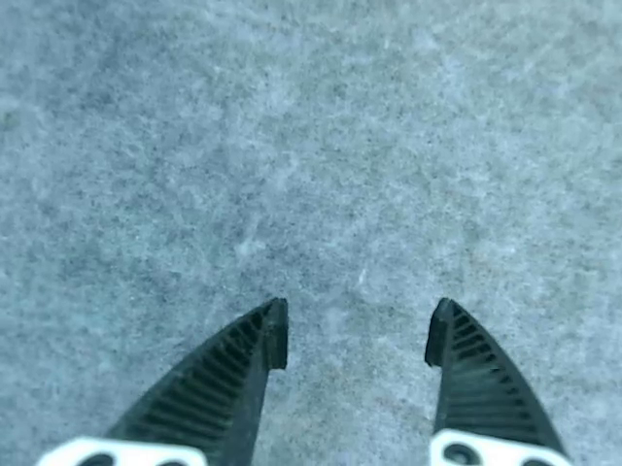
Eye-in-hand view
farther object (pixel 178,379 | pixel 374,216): pixel 374,216
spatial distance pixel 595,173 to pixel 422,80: 6.1 cm
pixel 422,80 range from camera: 14.1 cm
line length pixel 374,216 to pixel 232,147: 5.0 cm
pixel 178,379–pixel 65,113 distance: 10.0 cm
